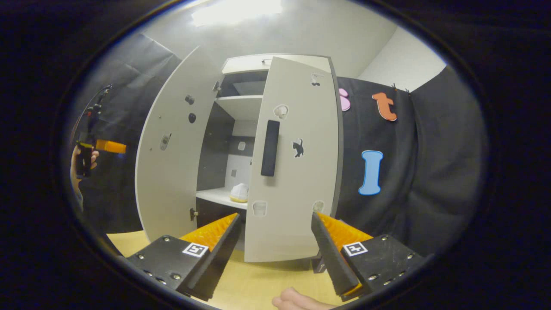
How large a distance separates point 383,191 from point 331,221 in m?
0.866

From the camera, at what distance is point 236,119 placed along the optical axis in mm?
766

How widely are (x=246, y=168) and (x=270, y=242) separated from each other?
48.2cm

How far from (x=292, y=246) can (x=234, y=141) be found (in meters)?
0.662

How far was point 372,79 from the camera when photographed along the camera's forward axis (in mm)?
1292

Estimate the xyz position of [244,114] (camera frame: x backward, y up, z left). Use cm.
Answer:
(-69.4, 26.6, 16.8)

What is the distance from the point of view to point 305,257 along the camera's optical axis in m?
0.359

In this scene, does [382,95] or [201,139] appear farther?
[382,95]

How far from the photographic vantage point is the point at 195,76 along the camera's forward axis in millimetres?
343

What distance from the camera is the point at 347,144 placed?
76.8cm

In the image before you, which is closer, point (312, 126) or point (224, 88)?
point (312, 126)

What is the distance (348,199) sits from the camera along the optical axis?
734 millimetres

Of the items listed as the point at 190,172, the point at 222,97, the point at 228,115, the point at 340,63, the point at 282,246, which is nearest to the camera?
the point at 282,246

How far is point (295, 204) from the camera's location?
376mm

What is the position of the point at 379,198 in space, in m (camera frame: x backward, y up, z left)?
(-0.678, -0.299, -0.674)

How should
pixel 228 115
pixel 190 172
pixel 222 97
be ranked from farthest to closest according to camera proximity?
pixel 228 115
pixel 222 97
pixel 190 172

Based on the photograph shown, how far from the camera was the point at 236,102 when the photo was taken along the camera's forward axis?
55.8 centimetres

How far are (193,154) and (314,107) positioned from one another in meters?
0.459

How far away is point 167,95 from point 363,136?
99.3 cm

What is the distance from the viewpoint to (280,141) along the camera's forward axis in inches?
15.41

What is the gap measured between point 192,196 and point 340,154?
1.801 feet

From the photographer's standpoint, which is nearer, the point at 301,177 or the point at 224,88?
the point at 301,177

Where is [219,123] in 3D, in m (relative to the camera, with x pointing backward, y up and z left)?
(-0.619, 0.191, 0.276)
